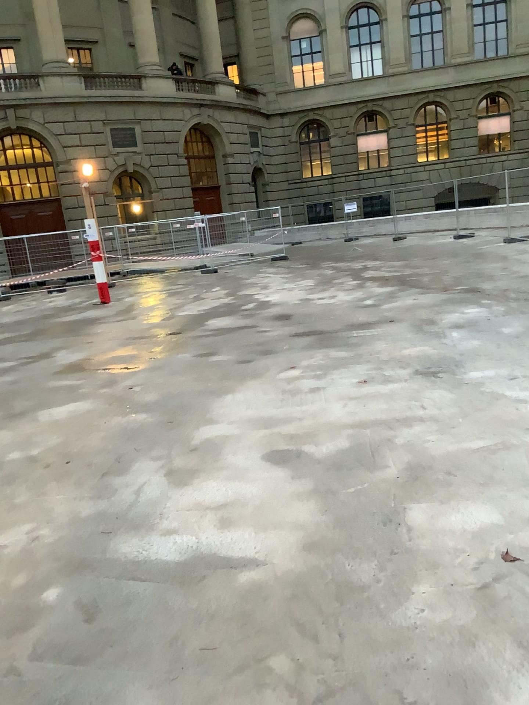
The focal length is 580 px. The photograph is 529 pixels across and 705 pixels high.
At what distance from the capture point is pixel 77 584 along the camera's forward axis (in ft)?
8.49

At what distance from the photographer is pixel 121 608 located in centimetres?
239

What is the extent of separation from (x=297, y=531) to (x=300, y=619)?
58 centimetres

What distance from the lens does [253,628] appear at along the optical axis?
2.19 metres

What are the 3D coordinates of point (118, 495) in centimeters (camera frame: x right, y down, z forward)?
(-83, 86, 334)

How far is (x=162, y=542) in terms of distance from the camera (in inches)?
111

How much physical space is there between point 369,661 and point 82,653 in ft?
3.44

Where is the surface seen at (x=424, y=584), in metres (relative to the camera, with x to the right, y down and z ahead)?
(0.63, 0.94, 2.29)

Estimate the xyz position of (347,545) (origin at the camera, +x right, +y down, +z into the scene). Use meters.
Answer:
(0.37, 0.89, 2.60)

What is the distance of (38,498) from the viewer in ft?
11.3

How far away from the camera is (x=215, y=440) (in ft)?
13.0

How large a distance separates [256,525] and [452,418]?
164cm

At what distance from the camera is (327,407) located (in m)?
4.34

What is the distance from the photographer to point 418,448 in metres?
3.43

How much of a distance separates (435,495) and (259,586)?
102cm

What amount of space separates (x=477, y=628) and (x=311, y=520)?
3.14 ft

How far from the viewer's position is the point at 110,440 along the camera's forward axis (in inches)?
165
